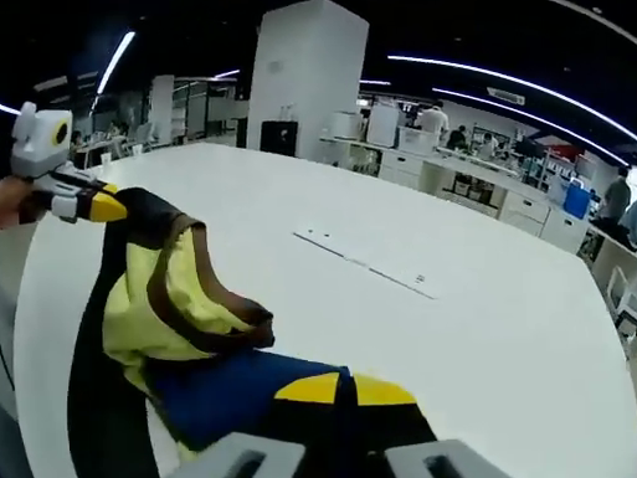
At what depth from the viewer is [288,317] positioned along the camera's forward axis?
0.306m

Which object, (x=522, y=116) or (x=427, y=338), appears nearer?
(x=427, y=338)

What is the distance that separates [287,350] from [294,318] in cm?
5.1

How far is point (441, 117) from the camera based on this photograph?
3586 millimetres

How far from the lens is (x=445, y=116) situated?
3.618m

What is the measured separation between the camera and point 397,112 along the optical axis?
210.0 centimetres

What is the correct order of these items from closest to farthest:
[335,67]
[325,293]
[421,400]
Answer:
[421,400] < [325,293] < [335,67]

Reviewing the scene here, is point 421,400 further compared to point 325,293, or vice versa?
point 325,293

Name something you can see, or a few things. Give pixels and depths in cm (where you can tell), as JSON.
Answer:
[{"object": "garment", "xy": [178, 318]}, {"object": "tabletop", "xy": [452, 307], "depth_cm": 34.2}]

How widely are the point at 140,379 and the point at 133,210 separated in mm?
156

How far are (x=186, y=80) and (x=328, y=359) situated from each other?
672.4 cm

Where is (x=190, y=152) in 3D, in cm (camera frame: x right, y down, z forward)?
(-77.1, -52.3, 137.3)

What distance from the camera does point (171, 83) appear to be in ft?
15.025

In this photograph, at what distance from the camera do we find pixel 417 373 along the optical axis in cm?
23.8

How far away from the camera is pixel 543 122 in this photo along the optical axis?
12.545 ft

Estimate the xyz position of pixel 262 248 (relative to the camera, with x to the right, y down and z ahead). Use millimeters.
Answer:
(-97, 17, 446)

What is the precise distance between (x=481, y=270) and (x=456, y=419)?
34.5cm

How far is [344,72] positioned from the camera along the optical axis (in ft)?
9.096
